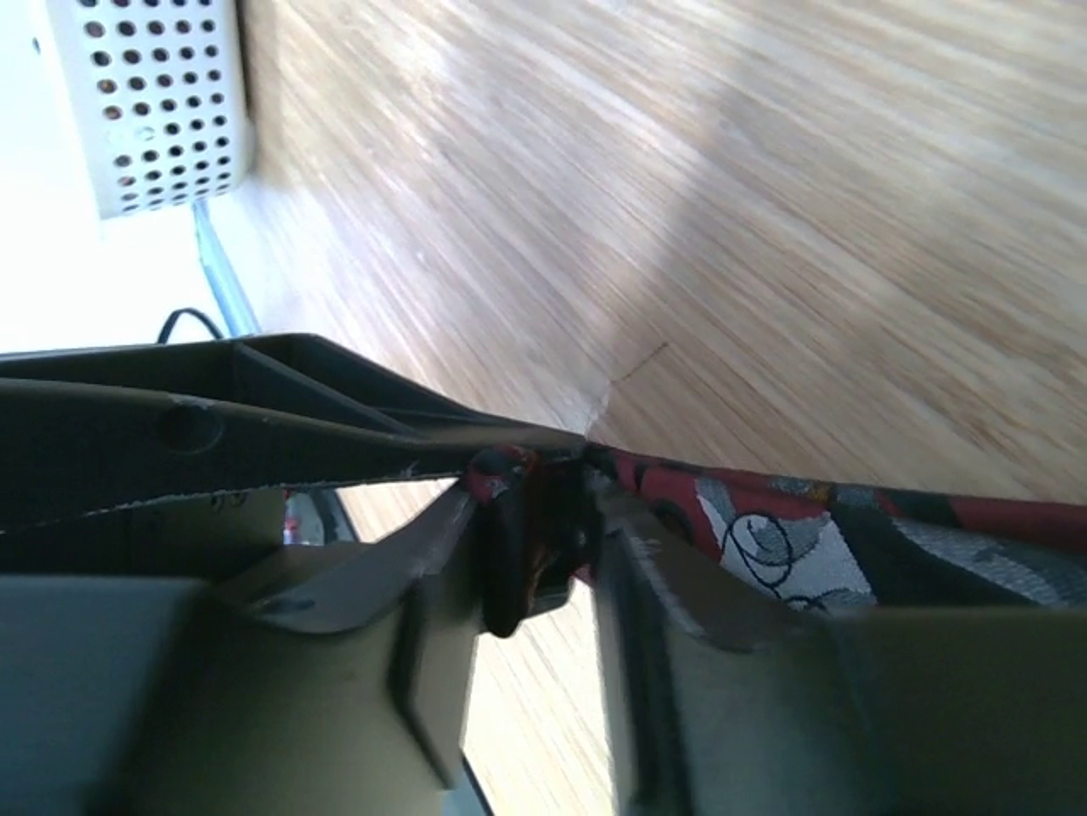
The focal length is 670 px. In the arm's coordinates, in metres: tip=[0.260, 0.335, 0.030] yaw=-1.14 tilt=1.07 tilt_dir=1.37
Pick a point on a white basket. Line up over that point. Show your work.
White basket: pixel (145, 68)
Going straight down, the gripper lands at: (593, 470)
Offset right in the picture ≈ -0.272 m
Offset up in the picture ≈ 0.115 m
Picture right, in the arm's axes = (cos(yaw), sin(yaw)) = (cos(-1.14), sin(-1.14)) = (0.418, -0.909)
Picture up, in the arm's axes = (-sin(yaw), cos(yaw)) = (0.909, 0.418)
Move = offset right × picture right + offset up × picture up = -0.272 × (0.418, -0.909) + 0.115 × (0.909, 0.418) = (-0.009, 0.295) m
Goal = tip + move = (0.260, 0.335) + (-0.009, 0.295) = (0.251, 0.630) m
Length of the move = √((-0.009)² + 0.295²) = 0.295 m
Lined up already (within 0.02 m)? 0.295 ≥ 0.02, so no
